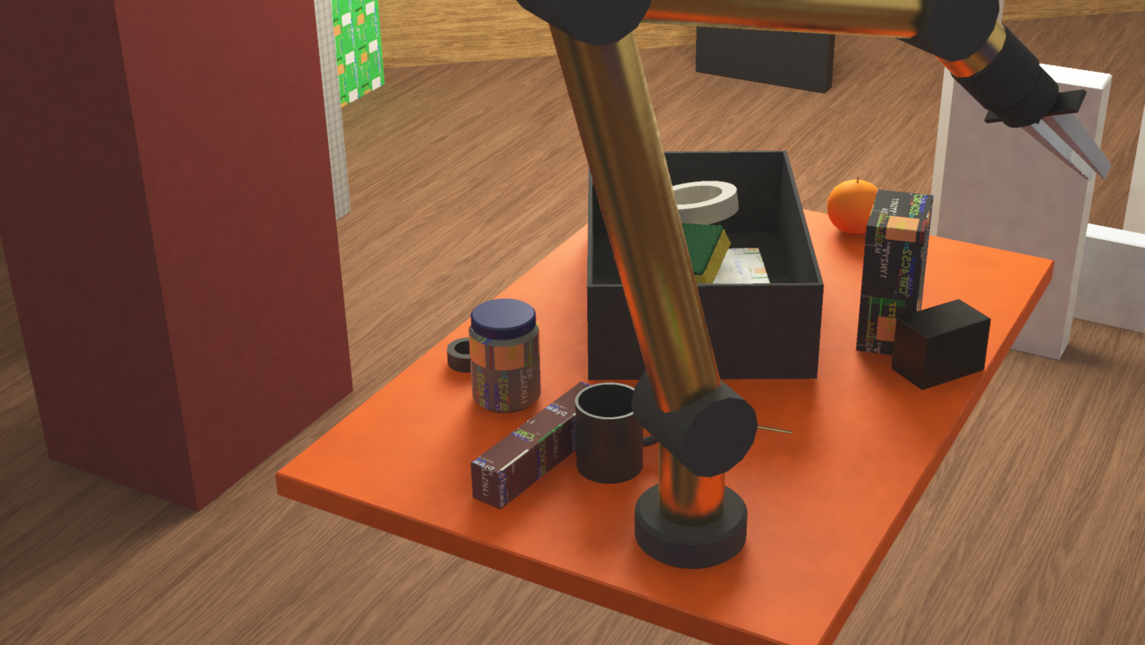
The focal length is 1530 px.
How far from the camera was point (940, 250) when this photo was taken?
2012 millimetres

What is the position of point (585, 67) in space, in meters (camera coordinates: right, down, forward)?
(0.010, -0.195, 1.170)

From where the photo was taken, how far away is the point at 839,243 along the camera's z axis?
2036 mm

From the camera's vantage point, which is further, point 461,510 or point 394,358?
point 394,358

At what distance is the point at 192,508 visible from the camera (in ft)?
9.982

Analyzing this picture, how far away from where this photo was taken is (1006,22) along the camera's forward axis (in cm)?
563.3

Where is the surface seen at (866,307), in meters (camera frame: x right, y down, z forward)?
(0.338, -0.017, 1.757)

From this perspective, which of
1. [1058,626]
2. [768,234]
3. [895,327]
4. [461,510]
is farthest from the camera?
[1058,626]

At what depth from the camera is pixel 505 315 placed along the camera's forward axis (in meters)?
1.652

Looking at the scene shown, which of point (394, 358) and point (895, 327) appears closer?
point (895, 327)

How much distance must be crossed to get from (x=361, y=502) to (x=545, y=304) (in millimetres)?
448

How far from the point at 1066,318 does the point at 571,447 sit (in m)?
2.174

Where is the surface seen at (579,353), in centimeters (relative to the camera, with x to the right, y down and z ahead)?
(0.8, 3.6, 179.3)

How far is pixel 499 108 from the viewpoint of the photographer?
4.953m

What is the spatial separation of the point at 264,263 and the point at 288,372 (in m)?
0.270

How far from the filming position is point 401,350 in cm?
359.3

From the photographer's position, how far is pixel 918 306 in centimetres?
176.1

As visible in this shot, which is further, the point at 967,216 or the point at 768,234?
the point at 967,216

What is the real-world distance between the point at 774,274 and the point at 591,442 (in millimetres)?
509

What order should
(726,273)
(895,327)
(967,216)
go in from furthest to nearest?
(967,216)
(726,273)
(895,327)

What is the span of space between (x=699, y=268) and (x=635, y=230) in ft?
1.806

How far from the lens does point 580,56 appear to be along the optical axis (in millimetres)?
1165

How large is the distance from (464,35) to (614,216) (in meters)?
4.164
